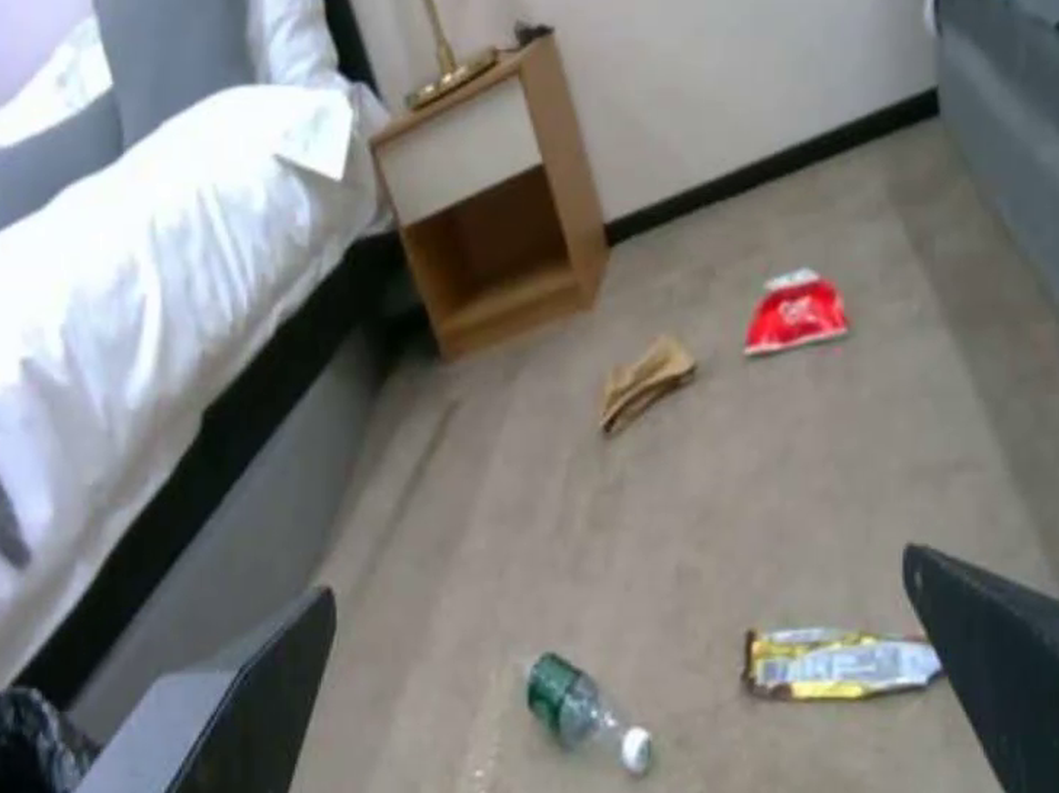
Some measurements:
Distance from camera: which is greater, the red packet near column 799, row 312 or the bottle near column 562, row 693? the red packet
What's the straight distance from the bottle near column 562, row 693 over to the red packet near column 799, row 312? around 68.7 centimetres
